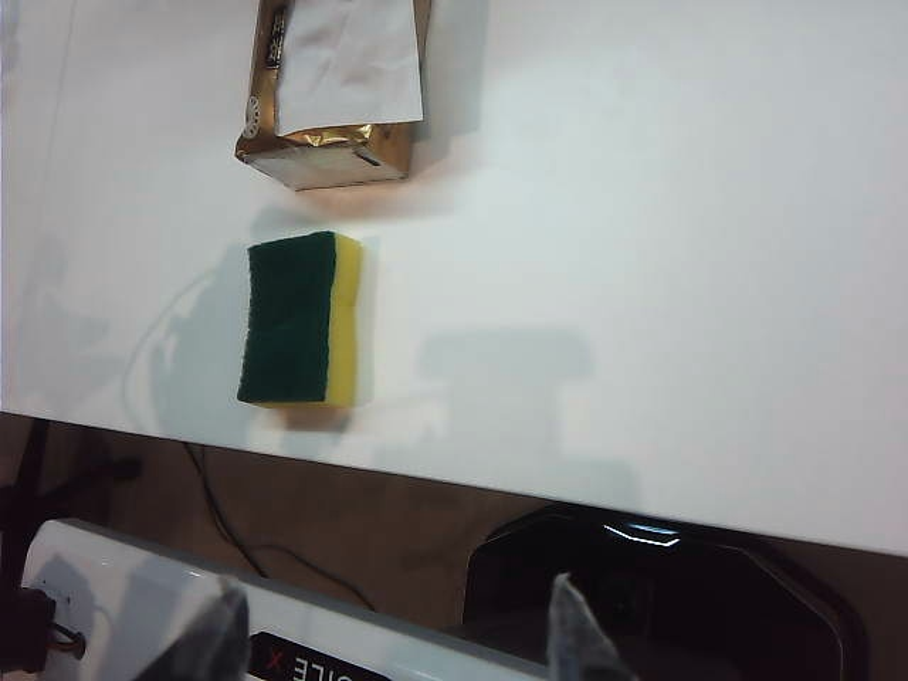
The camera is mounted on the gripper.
| the sponge estimated length | 4.0 inches |
| measured depth of the sponge | 15.2 inches |
